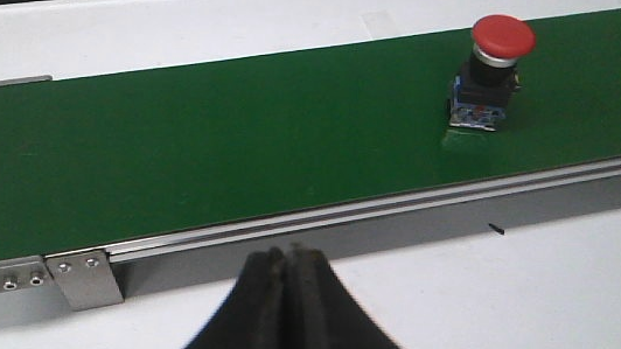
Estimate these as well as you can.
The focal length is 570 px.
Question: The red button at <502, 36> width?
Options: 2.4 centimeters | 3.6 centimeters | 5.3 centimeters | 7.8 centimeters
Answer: 3.6 centimeters

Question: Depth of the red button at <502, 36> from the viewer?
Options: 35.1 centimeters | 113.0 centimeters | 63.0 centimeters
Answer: 35.1 centimeters

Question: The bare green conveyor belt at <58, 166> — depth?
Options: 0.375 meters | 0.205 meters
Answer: 0.375 meters

